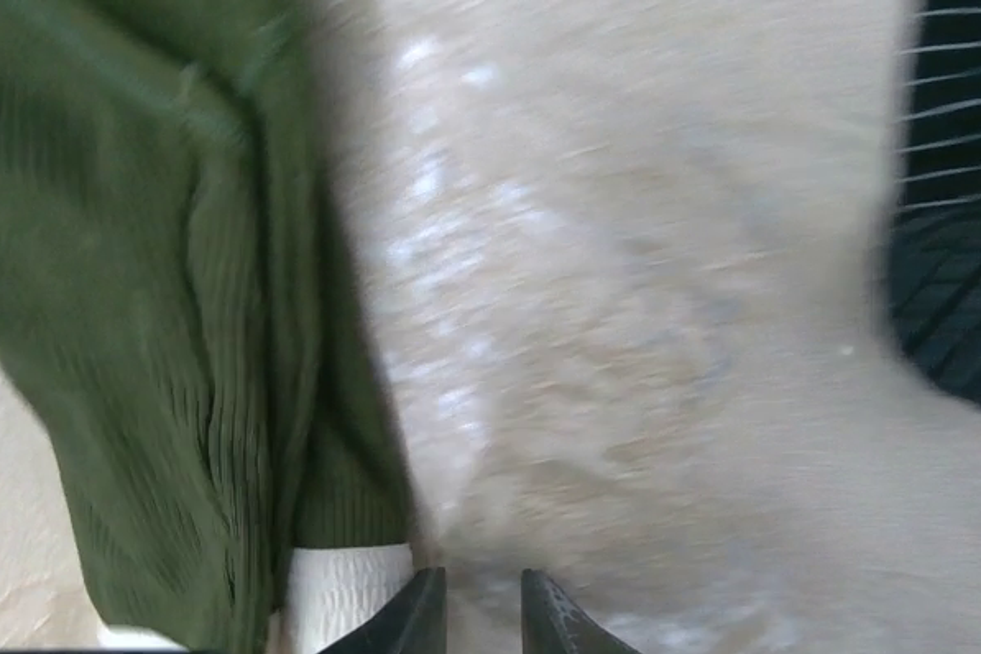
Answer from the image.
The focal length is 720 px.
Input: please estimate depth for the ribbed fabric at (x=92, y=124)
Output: 132 millimetres.
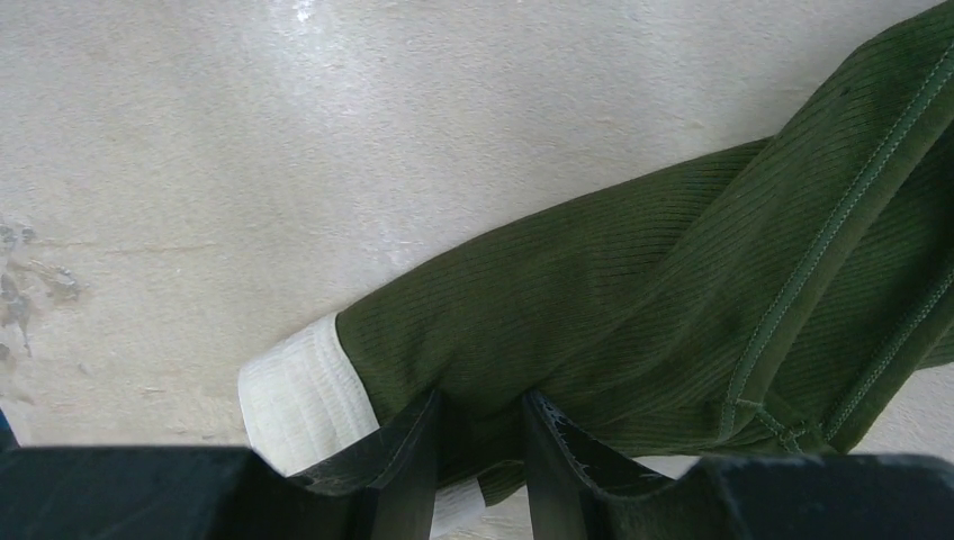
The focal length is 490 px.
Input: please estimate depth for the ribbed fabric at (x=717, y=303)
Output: 133 millimetres.
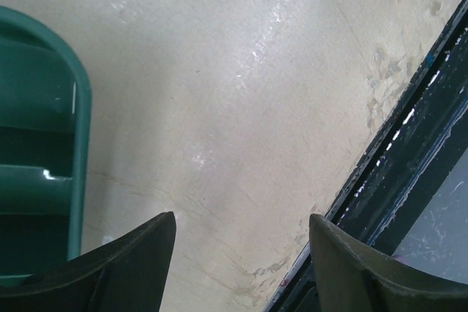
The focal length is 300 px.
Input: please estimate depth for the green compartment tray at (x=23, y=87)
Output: 178 millimetres.
